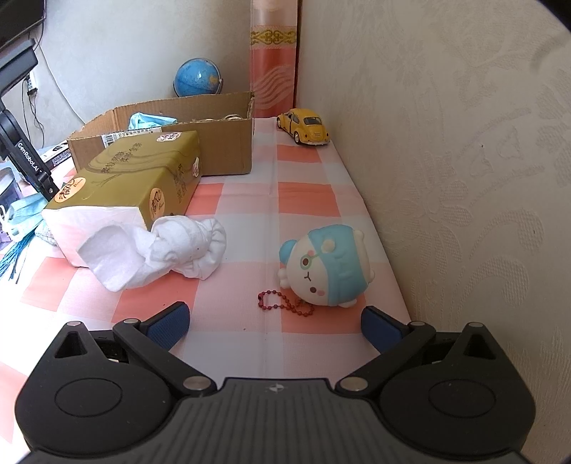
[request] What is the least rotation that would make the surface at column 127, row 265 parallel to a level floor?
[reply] 46 degrees.
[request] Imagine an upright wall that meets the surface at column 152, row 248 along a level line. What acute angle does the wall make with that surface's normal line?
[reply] 38 degrees.
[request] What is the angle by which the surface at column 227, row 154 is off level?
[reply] 86 degrees.
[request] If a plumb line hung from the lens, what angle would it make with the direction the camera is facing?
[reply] 51 degrees.
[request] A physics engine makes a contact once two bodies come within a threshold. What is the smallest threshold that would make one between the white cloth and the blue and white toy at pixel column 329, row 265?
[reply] 1.4 in.
